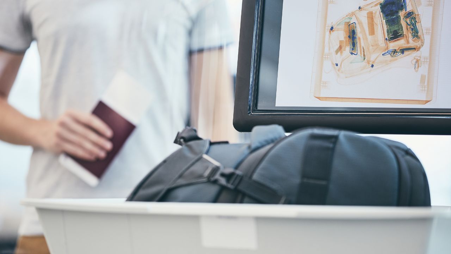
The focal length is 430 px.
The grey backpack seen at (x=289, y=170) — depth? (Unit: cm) 66.6 centimeters.
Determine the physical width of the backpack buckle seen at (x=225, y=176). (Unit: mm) 30 millimeters.
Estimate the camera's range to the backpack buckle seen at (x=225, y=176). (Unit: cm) 68.1 centimeters.
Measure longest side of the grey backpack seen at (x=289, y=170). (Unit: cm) 44.3 centimeters.
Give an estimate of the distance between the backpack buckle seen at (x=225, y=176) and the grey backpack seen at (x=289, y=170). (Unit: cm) 10.1 centimeters.
